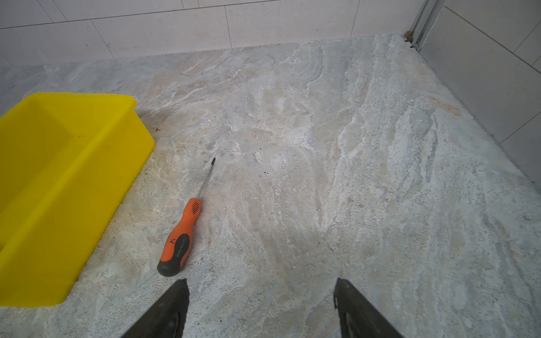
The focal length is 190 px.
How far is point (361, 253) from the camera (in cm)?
19.5
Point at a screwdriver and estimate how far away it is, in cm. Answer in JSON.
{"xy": [177, 248], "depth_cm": 19.2}
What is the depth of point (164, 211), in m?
0.240
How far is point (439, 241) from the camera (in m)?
0.194
